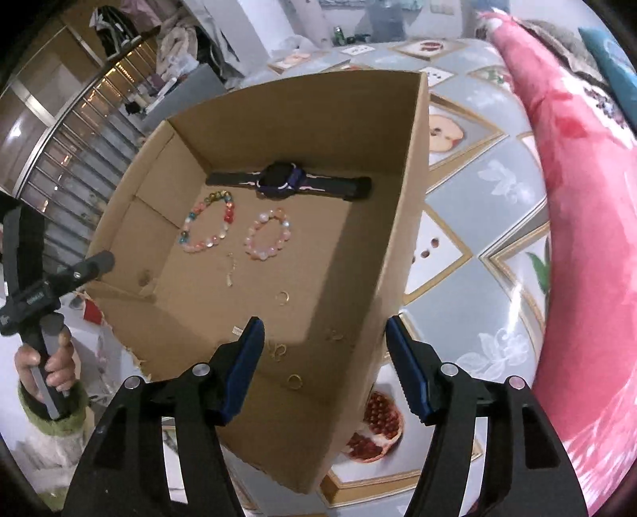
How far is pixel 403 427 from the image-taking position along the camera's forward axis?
144 mm

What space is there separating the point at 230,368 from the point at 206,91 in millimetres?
1713

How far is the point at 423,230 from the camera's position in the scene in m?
0.19

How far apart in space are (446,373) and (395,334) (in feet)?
0.10

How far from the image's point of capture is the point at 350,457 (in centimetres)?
14.6

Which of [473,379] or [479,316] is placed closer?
[473,379]

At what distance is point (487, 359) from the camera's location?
0.14 m

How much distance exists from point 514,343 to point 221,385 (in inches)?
7.25

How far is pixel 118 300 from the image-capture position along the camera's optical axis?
0.710 ft

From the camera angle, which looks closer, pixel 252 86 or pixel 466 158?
pixel 252 86

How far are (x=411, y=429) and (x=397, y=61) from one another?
506 mm

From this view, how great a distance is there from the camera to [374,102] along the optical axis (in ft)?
0.49

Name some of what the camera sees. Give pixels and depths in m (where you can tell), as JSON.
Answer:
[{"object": "dark watch", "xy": [283, 183], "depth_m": 0.242}, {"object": "small pink bead bracelet", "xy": [269, 235]}, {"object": "open cardboard box", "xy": [410, 199]}, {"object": "multicoloured bead bracelet", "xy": [209, 227]}]

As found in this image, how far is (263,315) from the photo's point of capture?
213mm

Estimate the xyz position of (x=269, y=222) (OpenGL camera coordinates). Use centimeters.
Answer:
(-5.8, 4.1, -24.7)

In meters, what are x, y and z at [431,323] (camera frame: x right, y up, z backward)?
(0.078, -0.046, -0.165)

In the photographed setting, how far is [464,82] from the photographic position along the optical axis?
232mm

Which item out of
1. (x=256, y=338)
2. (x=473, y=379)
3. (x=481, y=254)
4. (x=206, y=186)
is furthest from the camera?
(x=206, y=186)
